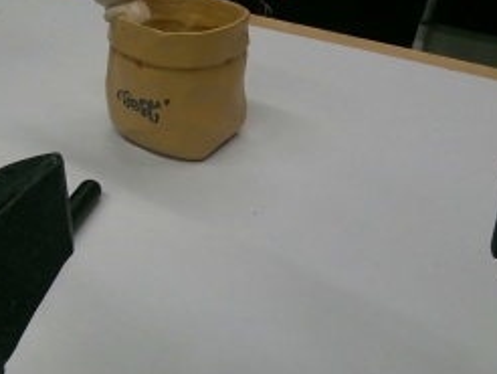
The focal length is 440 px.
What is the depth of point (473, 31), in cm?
148.2
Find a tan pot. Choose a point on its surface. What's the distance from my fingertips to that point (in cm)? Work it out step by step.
Where the fingertips would meet: at (276, 177), depth ≈ 11.2 cm
Tan pot: at (174, 75), depth ≈ 22.3 cm
Forward = object depth − fingertip depth = 22.3 − 11.2 = 11.1 cm
Right of the fingertips ≈ -4.3 cm
Down from the fingertips ≈ -4.5 cm
Straight-line distance = √(forward² + right² + down²) = √(11.1² + (-4.3)² + (-4.5)²) = 12.7 cm
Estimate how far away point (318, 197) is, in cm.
23.3
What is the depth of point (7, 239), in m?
0.068
